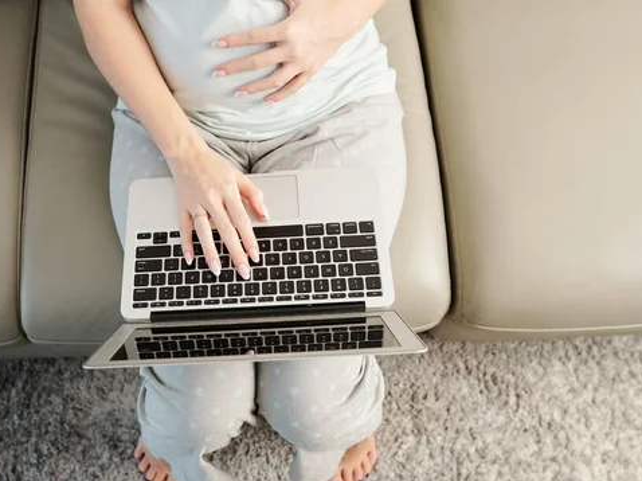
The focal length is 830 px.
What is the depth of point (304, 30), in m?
1.02
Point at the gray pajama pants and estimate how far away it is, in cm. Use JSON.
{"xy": [267, 388], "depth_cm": 111.4}
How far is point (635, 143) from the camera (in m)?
1.14
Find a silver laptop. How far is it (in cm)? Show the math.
Position in the image: (278, 292)
Endpoints: (122, 300), (388, 259)
Span in pixels = √((388 - 122)² + (300 - 259)²) = 269 px
Actual span ≈ 32.8 cm
Distance = focal length × actual span / span in pixels = 830 × 32.8 / 269 = 101.2 cm
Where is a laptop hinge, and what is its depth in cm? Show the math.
Position in the image: (258, 312)
Endpoints: (151, 317), (363, 307)
Span in pixels = √((363 - 151)² + (317 - 307)²) = 212 px
Actual span ≈ 25.7 cm
Distance = focal length × actual span / span in pixels = 830 × 25.7 / 212 = 100.6 cm
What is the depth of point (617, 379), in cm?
142.5
